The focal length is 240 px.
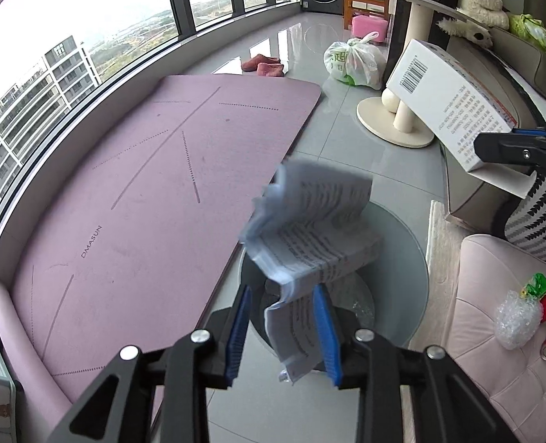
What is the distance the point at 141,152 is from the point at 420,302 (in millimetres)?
992

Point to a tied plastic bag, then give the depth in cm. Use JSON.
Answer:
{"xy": [353, 62], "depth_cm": 88.5}

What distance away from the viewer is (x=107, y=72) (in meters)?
0.98

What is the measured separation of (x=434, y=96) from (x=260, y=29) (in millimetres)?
2424

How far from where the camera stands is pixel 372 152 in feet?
2.41

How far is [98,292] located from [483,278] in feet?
3.33

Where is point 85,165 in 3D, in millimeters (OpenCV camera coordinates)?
(-883, -271, 855)

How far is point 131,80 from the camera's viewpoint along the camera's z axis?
0.98 metres

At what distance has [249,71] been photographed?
1.13m

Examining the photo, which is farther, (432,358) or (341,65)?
(341,65)

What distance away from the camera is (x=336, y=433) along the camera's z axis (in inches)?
13.55

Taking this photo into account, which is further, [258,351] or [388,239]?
[258,351]

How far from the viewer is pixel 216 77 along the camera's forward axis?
1.06 m

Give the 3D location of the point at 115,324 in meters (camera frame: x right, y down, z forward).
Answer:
(-0.419, 0.265, 0.494)

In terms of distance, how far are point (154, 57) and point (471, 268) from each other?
179.7cm

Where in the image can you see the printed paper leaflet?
(312, 228)

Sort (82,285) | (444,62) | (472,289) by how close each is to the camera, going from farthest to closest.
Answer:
(82,285) → (472,289) → (444,62)

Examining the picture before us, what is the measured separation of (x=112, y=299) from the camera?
531mm

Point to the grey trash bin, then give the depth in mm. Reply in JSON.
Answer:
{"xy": [398, 260], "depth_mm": 300}

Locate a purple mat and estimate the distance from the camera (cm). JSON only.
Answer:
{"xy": [135, 197], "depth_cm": 70.7}

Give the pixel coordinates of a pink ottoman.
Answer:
[508, 353]

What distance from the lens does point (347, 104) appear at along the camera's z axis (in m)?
0.89
